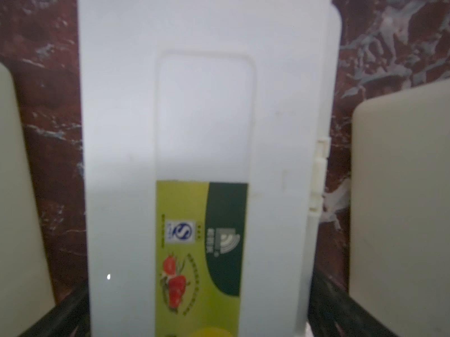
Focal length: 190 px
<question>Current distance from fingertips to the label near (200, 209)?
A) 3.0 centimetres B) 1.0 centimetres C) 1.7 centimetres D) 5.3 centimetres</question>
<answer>D)</answer>
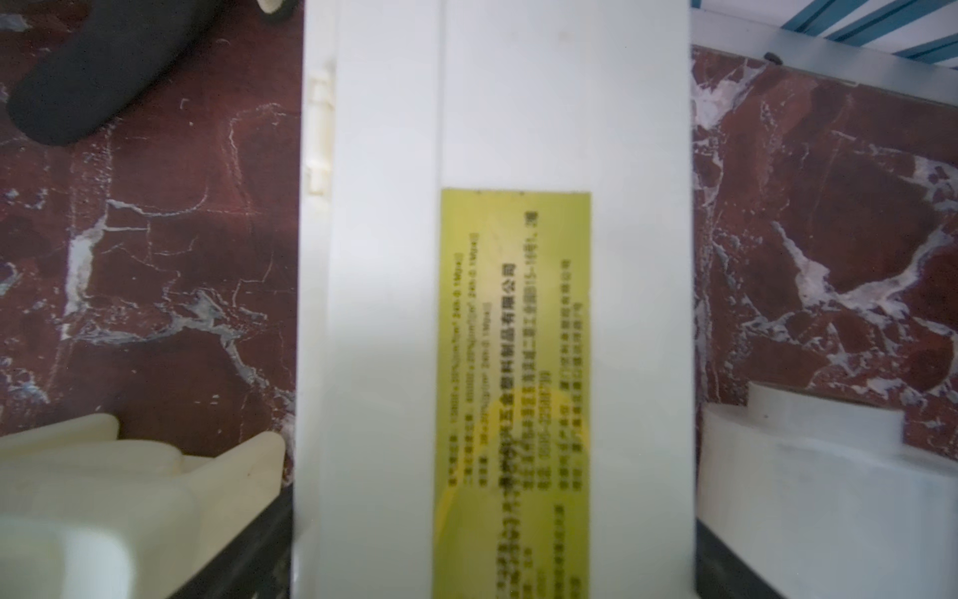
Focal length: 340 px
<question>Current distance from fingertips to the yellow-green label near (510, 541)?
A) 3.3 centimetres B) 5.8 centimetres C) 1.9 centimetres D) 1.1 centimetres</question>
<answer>A)</answer>
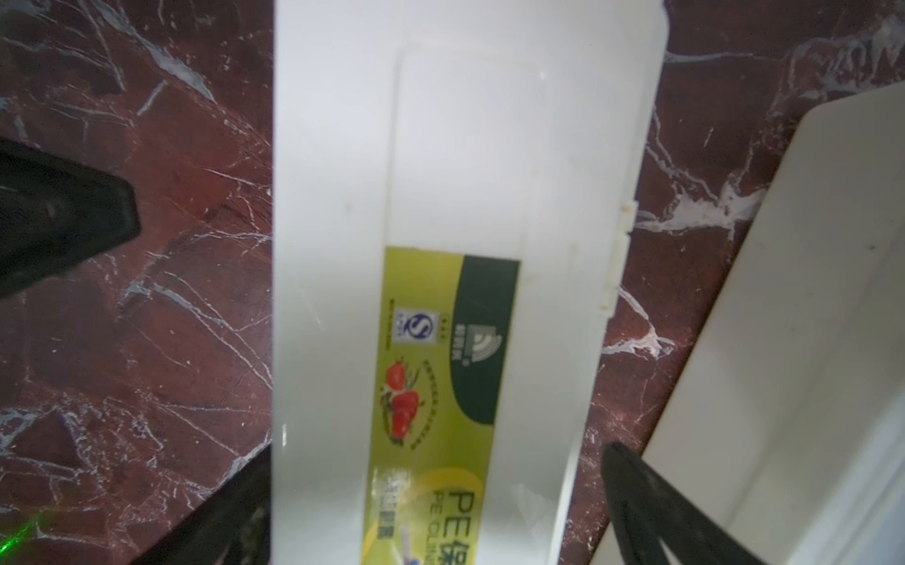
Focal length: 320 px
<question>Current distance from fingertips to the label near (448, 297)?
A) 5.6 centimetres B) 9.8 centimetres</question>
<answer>A)</answer>
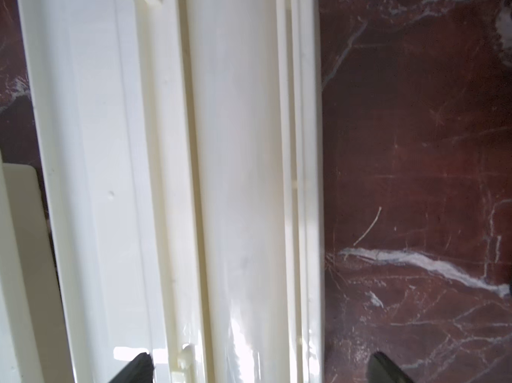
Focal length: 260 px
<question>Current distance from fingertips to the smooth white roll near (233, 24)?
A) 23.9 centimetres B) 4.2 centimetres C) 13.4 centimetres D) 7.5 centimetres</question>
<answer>C)</answer>
